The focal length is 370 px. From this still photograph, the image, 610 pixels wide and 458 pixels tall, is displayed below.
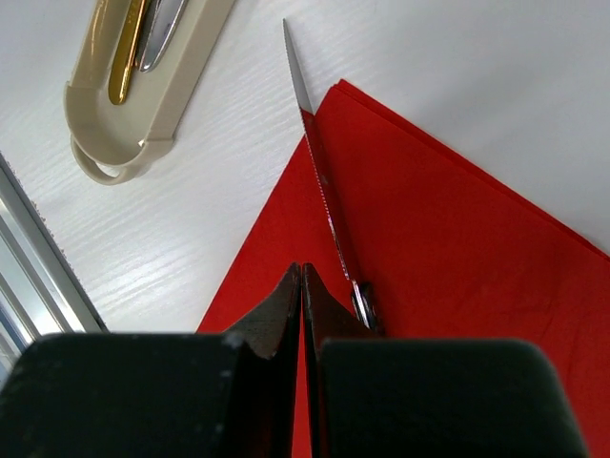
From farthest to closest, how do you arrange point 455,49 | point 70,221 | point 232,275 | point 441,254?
point 70,221, point 232,275, point 441,254, point 455,49

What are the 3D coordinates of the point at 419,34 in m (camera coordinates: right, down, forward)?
(0.044, -0.075, 0.144)

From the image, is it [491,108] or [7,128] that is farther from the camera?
[7,128]

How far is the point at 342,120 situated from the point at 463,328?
10.8cm

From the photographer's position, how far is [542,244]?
0.151m

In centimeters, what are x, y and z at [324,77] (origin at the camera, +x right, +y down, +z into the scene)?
(0.8, -6.4, 15.8)

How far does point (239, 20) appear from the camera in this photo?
0.161 m

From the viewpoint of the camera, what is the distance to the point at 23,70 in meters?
0.199

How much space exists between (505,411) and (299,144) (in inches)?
5.87

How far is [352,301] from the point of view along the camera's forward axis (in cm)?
17.8

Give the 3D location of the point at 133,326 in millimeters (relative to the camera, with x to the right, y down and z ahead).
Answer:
(-106, 60, 228)

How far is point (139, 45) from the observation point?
0.563 feet

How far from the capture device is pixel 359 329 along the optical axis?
0.086m

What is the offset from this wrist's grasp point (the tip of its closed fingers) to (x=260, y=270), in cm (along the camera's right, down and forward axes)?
(-2.1, 0.3, 4.2)

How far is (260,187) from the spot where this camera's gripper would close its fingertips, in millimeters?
52

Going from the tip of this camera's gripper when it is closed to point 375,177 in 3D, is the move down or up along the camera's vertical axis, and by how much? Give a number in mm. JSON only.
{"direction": "up", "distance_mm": 40}

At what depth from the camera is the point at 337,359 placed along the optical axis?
0.033 metres

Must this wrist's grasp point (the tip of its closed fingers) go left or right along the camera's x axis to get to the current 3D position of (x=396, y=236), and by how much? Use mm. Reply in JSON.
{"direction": "right", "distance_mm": 43}

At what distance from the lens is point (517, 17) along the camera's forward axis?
0.134 m

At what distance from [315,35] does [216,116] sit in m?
0.058

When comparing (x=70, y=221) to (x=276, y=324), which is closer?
(x=276, y=324)

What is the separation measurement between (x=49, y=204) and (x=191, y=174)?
0.101 meters

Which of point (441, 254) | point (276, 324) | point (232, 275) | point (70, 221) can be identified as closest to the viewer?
point (276, 324)

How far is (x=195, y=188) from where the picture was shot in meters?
0.189

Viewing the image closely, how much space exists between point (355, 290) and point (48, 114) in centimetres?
19.0

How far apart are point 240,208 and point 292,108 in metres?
0.054
